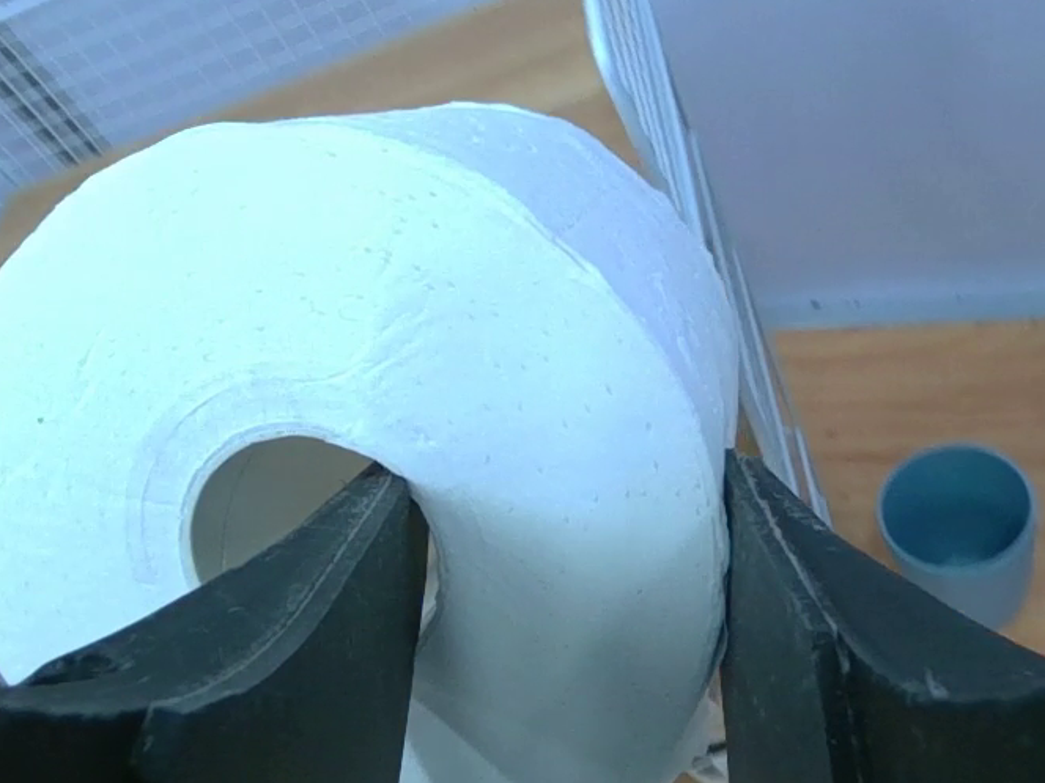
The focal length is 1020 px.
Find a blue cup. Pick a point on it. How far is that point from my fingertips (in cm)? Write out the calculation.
Where the fingertips would meet: pixel (557, 481), depth ≈ 14.9 cm
Blue cup: pixel (956, 503), depth ≈ 57.3 cm
Ahead = object depth - fingertip depth = 57.3 - 14.9 = 42.4 cm
Right of the fingertips ≈ 22.4 cm
Down from the fingertips ≈ 6.2 cm
Distance = √(ahead² + right² + down²) = √(42.4² + 22.4² + 6.2²) = 48.4 cm
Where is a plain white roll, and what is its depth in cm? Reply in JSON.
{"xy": [409, 286], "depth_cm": 12.3}
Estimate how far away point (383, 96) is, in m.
0.390
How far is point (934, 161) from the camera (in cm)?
66.1
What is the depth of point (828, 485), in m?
0.684
